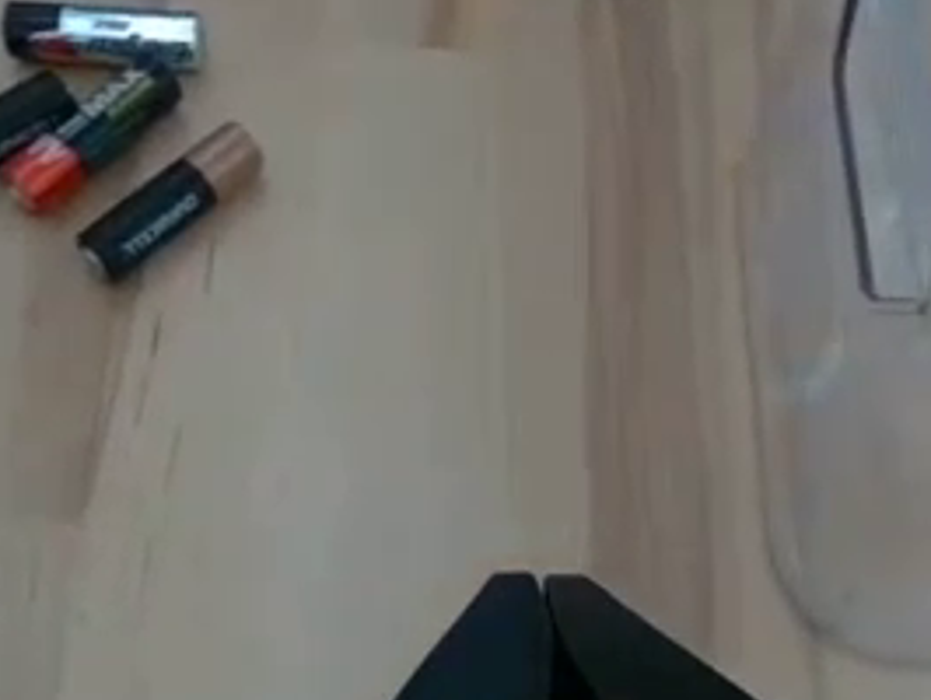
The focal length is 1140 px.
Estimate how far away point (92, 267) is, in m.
0.267
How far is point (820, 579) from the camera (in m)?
0.252
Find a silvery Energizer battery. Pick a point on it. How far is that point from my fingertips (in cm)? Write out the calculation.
Where the fingertips would meet: pixel (526, 628), depth ≈ 10.9 cm
Silvery Energizer battery: pixel (54, 29), depth ≈ 28.0 cm
Ahead = object depth − fingertip depth = 28.0 − 10.9 = 17.1 cm
Right of the fingertips ≈ -10.0 cm
Down from the fingertips ≈ -11.8 cm
Total distance = √(ahead² + right² + down²) = √(17.1² + (-10.0)² + (-11.8)²) = 23.1 cm
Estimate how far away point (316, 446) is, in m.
0.255
